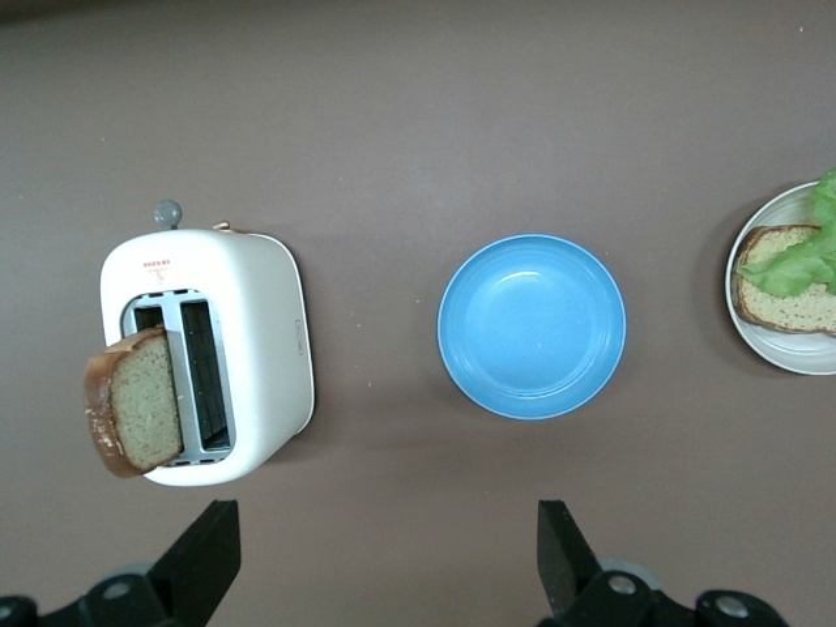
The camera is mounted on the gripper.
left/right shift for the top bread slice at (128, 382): Left by 21cm.
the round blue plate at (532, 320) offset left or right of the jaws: Right by 13cm.
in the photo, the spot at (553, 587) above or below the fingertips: Below.
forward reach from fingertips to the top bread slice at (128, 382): 21cm.
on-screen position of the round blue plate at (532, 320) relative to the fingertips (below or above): Above.
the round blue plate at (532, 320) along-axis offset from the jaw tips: 39cm.
